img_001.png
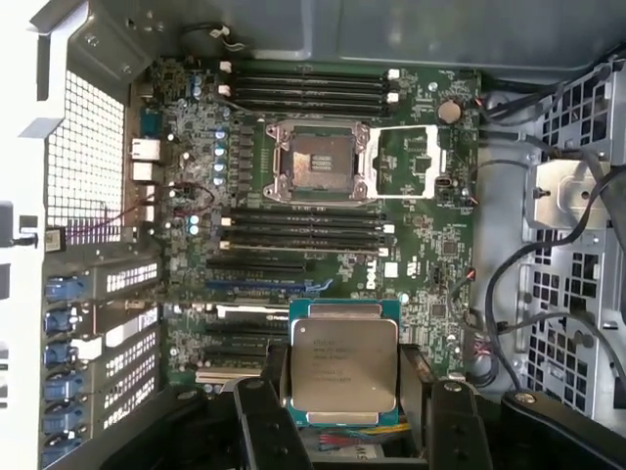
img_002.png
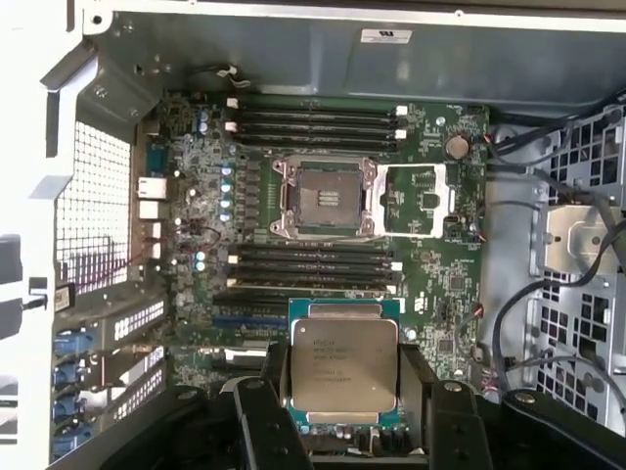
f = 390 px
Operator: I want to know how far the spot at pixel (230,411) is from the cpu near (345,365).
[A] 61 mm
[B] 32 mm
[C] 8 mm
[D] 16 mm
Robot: A
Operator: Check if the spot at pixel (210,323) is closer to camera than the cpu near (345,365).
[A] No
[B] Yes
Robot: A
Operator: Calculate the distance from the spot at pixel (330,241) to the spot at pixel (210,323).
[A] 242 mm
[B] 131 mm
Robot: B
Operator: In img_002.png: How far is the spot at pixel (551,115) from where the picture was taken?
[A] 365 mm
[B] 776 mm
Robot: A
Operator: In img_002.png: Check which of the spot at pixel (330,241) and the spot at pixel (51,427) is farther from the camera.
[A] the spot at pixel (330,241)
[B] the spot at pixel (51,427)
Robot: A
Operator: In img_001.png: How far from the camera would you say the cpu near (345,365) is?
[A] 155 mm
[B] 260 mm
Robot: A
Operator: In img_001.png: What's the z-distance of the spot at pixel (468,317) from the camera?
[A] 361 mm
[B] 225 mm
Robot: A
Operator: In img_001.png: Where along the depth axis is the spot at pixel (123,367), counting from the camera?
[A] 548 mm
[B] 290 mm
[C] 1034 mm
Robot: B
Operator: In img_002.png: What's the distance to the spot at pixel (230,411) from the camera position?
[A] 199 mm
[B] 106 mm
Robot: B
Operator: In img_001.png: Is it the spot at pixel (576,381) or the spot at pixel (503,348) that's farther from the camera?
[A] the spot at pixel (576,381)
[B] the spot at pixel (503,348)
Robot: B
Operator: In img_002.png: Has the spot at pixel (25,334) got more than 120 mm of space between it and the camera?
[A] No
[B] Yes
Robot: B
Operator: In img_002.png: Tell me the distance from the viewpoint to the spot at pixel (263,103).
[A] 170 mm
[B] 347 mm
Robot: B
